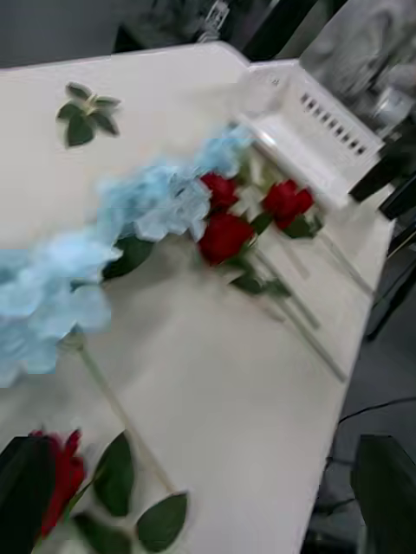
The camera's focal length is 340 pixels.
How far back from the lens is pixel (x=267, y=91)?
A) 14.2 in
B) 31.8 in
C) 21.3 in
B

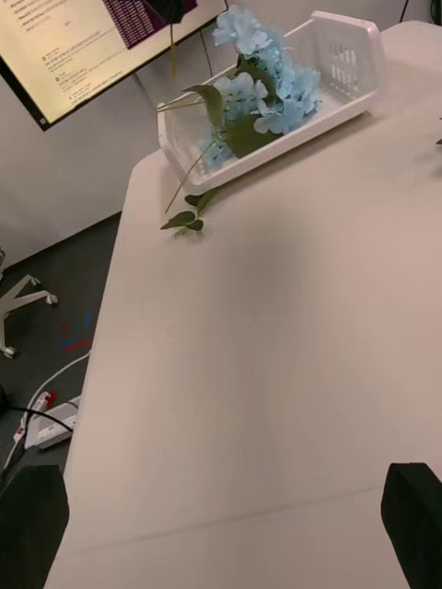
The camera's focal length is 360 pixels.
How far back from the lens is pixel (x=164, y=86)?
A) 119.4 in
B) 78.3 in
B

